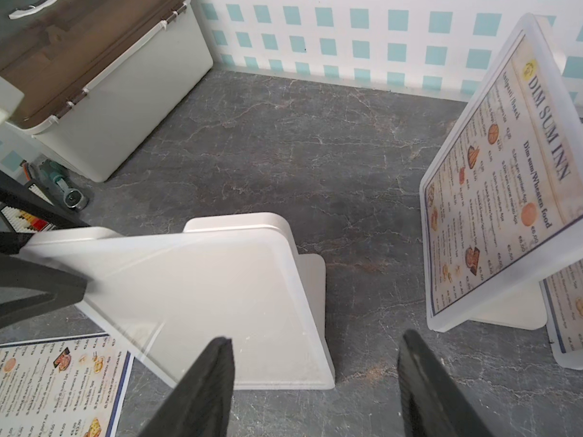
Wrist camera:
Do I correct left or right to get aligned with the empty rack at (207,294)?

Left.

How far should I advance the hand so its fingertips are level with the empty rack at (207,294) in cm?

Approx. 9.0 cm.

